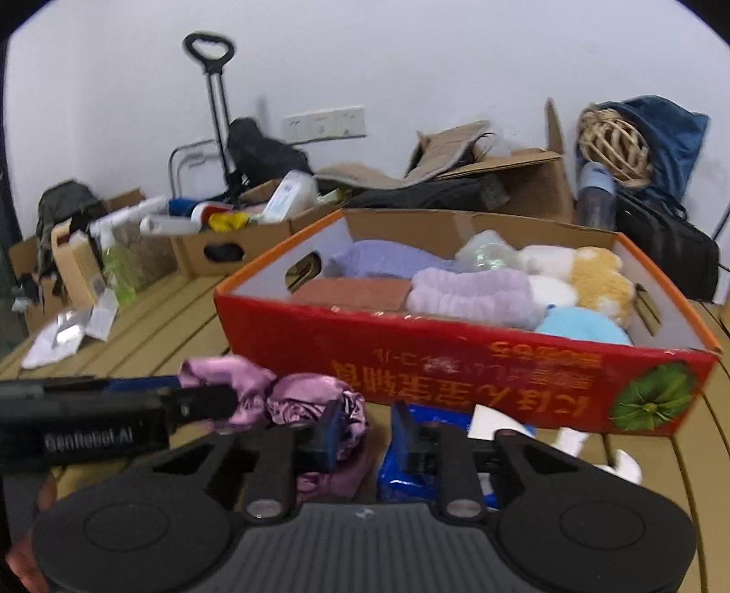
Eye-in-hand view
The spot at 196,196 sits 1064 millimetres from the camera.
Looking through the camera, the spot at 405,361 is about 182 millimetres away.
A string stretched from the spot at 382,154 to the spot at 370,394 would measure 836 millimetres.
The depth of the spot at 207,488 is 60 millimetres.
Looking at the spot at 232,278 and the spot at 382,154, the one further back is the spot at 382,154.
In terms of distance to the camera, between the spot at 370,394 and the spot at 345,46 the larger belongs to the spot at 345,46.
